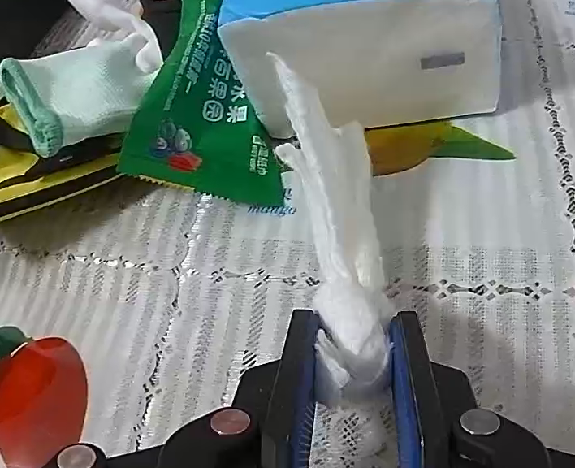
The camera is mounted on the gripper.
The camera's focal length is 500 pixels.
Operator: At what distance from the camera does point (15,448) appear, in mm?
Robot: 141mm
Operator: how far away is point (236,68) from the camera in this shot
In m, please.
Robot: 0.158m
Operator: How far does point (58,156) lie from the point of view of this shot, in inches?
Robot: 6.5in
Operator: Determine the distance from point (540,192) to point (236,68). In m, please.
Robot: 0.107m
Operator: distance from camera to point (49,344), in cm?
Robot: 16.2cm
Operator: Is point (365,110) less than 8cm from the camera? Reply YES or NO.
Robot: NO
